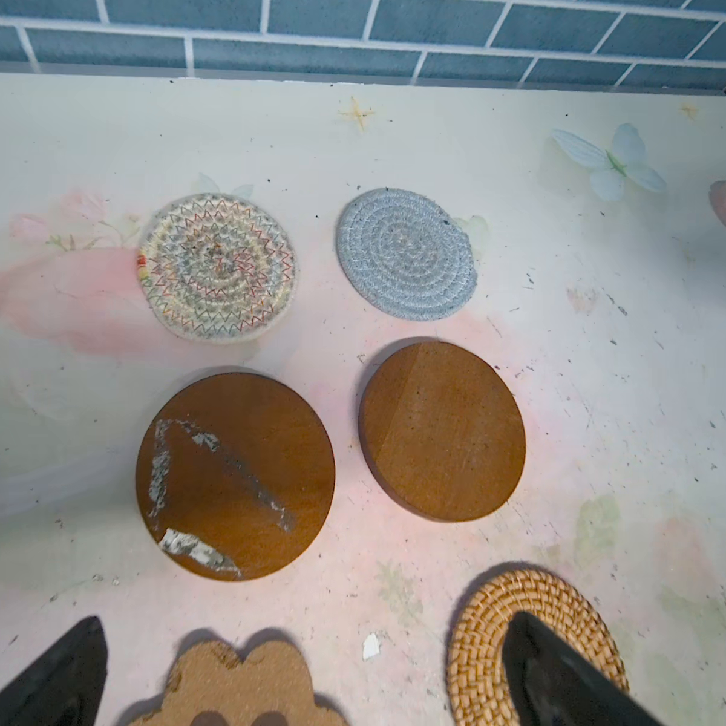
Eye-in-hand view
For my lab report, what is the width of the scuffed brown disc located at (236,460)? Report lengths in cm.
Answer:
~10.8 centimetres
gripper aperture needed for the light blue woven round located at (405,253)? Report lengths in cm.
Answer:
~11.0 centimetres
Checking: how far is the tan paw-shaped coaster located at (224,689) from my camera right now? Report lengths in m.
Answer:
~0.199 metres
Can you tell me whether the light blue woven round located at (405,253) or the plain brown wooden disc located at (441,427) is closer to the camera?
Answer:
the plain brown wooden disc
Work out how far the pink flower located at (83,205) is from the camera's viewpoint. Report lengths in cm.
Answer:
~26.8 centimetres
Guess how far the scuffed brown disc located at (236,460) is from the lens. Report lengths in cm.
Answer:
~22.9 centimetres
